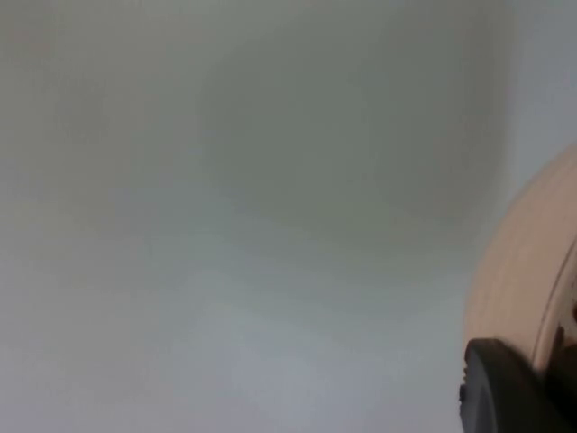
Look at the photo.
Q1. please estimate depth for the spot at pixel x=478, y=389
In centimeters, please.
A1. About 10.7 centimeters

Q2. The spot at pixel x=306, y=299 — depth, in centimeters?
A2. About 25.3 centimeters

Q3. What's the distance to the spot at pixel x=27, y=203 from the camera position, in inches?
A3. About 8.4 inches

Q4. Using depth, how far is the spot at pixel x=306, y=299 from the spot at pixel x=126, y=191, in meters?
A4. About 0.092 meters

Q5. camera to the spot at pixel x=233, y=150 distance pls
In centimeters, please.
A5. About 23.6 centimeters

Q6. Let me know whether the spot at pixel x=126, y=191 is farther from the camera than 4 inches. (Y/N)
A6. Y

